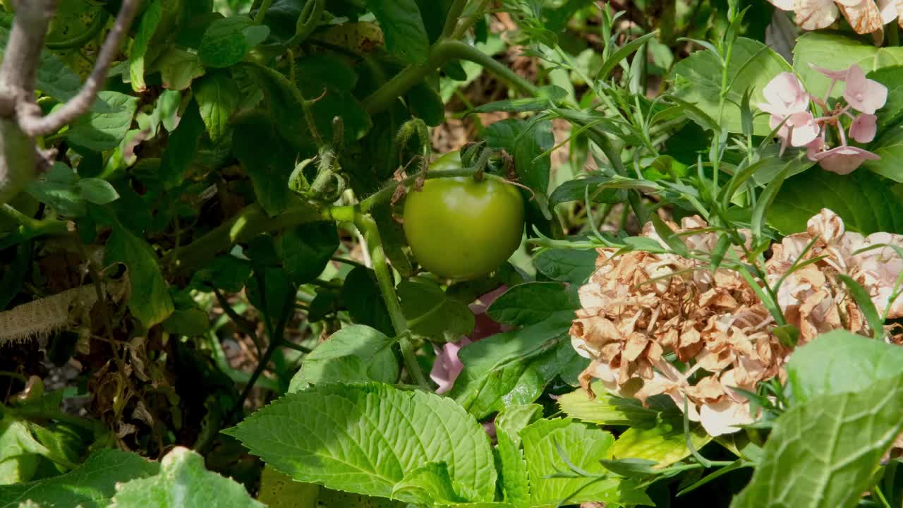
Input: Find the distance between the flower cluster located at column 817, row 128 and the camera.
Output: 0.61 m
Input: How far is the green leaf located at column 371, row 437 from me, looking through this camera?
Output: 0.62 m
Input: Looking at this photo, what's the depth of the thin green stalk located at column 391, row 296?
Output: 0.69 m
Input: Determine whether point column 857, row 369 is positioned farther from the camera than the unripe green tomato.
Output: no
